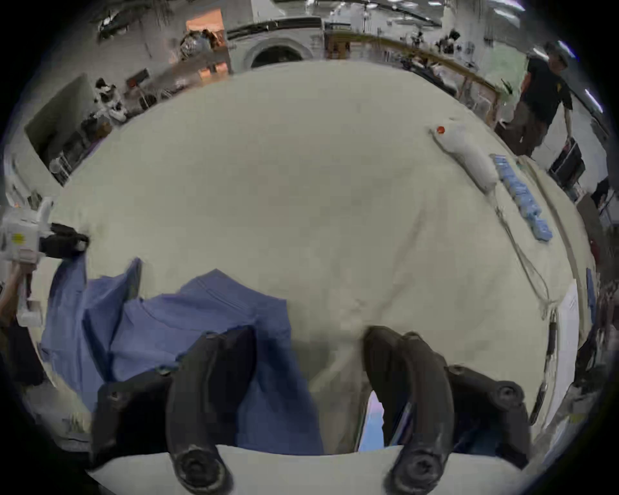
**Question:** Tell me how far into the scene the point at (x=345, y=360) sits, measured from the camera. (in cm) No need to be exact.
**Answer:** roughly 10 cm

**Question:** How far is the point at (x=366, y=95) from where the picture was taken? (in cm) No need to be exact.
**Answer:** roughly 26 cm

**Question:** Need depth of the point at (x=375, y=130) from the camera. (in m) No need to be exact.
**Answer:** roughly 0.19 m

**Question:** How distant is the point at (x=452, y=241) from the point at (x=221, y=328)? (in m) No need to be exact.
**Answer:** roughly 0.18 m

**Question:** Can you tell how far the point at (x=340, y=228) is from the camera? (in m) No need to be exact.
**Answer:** roughly 0.13 m

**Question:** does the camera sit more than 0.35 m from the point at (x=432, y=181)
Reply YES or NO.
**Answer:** NO

